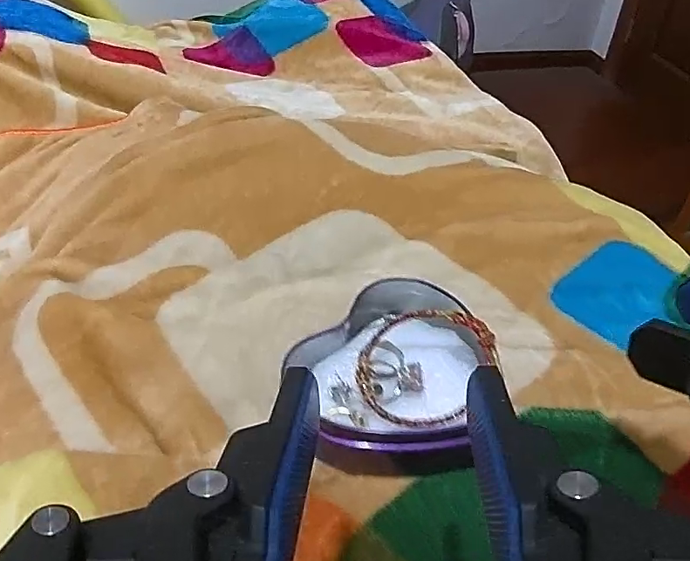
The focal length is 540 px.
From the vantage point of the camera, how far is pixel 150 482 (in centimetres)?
19.4

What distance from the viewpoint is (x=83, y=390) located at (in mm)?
236

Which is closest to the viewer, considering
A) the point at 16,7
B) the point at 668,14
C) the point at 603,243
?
the point at 603,243

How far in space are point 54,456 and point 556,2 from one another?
7.089ft

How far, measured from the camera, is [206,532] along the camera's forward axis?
0.074 m

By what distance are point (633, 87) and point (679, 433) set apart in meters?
2.108

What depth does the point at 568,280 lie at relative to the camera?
31.6 centimetres

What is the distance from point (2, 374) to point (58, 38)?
456mm

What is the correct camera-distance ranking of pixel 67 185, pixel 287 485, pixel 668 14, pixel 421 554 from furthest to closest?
pixel 668 14, pixel 67 185, pixel 421 554, pixel 287 485

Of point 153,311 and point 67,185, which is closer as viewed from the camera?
point 153,311

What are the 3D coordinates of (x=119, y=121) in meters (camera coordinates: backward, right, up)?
(-0.451, -0.211, 0.143)

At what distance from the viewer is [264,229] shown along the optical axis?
0.324 m

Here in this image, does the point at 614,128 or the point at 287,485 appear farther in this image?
the point at 614,128

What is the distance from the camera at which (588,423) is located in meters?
0.232

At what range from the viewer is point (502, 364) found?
27.1 cm

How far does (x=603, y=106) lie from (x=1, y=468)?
214.8cm

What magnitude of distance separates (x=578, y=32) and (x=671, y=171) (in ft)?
2.545

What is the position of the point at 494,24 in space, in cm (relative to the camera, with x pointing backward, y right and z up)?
(-174.7, 53.3, 93.4)

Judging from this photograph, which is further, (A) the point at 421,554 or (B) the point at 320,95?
(B) the point at 320,95

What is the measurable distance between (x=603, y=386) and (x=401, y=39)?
23.63 inches

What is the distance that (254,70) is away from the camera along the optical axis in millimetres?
688

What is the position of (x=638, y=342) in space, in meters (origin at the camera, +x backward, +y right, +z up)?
(-0.135, 0.083, -0.019)

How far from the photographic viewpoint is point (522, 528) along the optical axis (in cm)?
6.9
